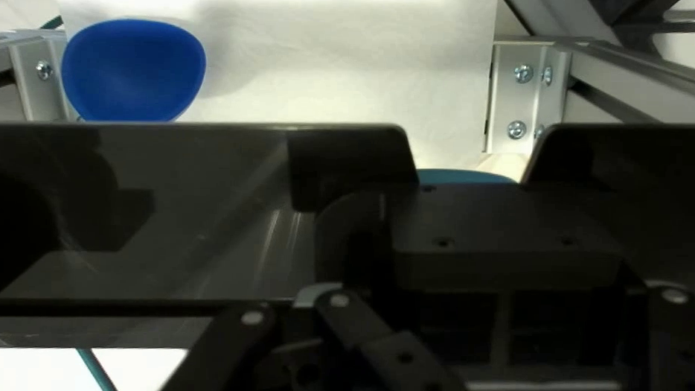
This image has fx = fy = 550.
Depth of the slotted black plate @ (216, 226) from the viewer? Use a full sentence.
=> The slotted black plate @ (216, 226) sits 0.175 m from the camera.
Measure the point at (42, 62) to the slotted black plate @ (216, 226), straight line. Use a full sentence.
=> The direct distance between the point at (42, 62) and the slotted black plate @ (216, 226) works out to 0.266 m.
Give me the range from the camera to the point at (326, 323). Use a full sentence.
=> The distance between the camera and the point at (326, 323) comes out to 0.113 m.
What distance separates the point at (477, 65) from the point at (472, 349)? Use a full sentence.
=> The estimated distance from the point at (472, 349) to the point at (477, 65) is 0.271 m.
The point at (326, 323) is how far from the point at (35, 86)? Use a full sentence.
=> From the point at (35, 86) to the point at (326, 323) it is 0.334 m.
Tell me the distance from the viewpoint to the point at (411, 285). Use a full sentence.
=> The estimated depth of the point at (411, 285) from the camera is 0.132 m.
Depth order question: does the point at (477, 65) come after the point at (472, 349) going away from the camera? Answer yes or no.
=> yes
